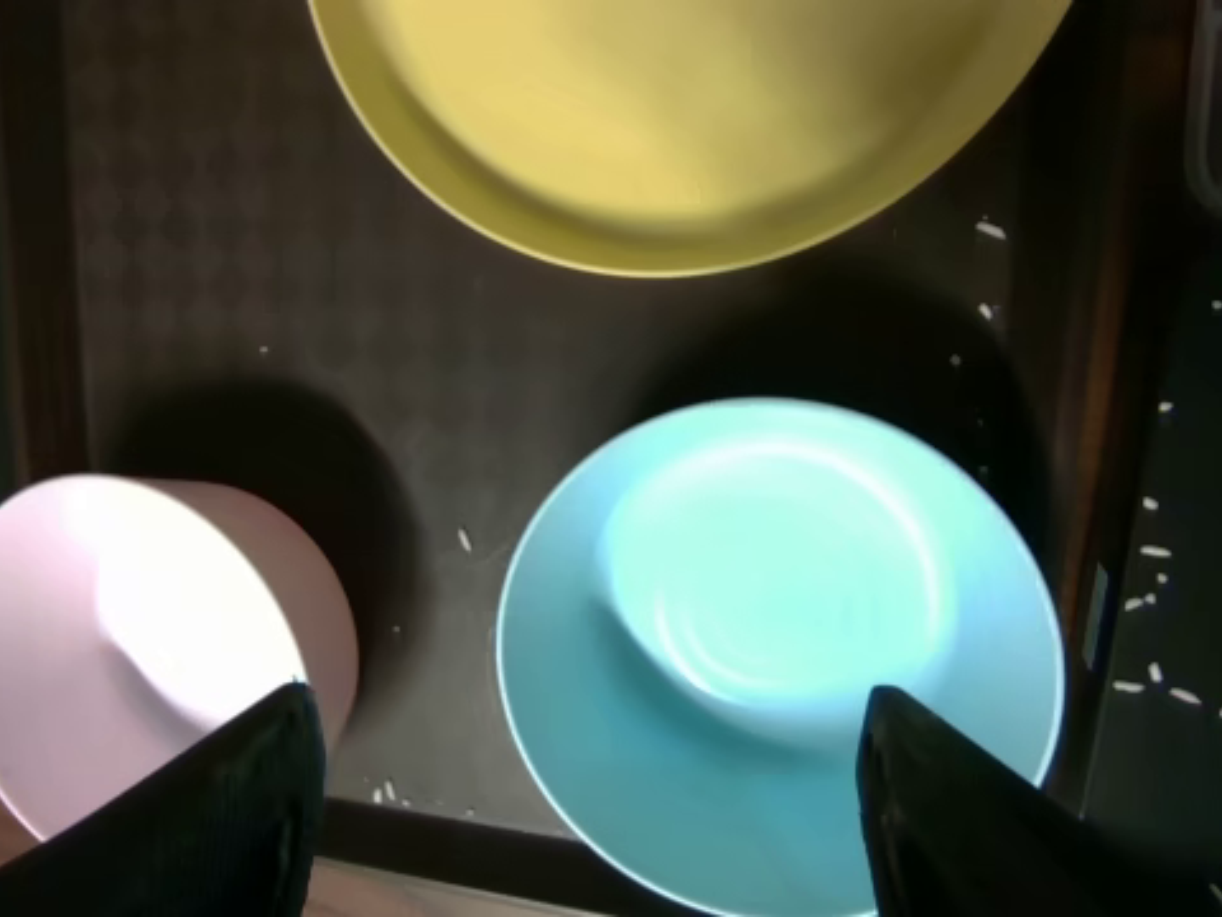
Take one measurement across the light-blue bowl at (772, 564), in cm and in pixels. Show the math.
Real size ≈ 11.9 cm
Edges: (564, 814), (979, 488)
Size in pixels = √((979 - 564)² + (814 - 488)²) = 528 px
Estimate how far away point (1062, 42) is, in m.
0.185
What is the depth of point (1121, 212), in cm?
18.7
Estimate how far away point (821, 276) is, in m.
0.206
